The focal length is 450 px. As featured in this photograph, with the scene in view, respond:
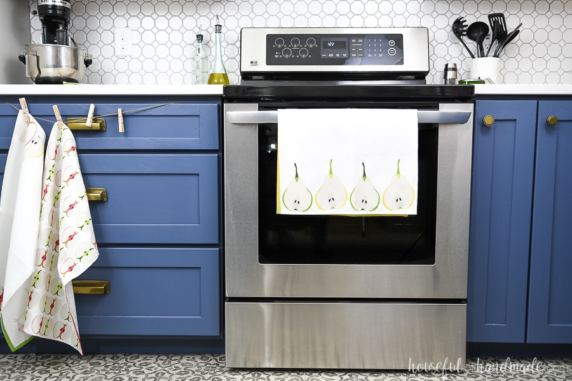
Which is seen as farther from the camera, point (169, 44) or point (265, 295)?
point (169, 44)

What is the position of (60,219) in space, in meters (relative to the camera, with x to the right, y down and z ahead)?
(-0.60, 0.08, 1.21)

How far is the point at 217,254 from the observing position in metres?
1.26

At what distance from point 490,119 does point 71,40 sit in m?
1.37

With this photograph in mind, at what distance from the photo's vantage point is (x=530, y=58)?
1684mm

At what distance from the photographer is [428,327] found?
122cm

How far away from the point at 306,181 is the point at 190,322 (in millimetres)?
532

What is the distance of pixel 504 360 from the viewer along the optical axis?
133 centimetres

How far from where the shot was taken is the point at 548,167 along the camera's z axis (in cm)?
123

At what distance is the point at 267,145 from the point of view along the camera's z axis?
1193 mm

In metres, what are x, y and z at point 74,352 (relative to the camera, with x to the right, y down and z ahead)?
(-0.64, 0.49, 1.37)

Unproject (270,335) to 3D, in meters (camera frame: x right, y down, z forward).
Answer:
(-0.04, 0.40, 1.24)

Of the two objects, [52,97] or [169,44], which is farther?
[169,44]

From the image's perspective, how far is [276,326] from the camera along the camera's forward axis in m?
1.24

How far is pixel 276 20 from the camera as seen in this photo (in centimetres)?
168

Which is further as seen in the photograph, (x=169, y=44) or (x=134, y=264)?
(x=169, y=44)

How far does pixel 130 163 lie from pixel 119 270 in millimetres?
304

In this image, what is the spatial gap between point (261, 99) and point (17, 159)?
68cm

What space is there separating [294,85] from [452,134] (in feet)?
1.42

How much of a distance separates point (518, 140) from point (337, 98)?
0.51 m

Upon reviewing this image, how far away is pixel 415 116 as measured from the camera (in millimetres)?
1143
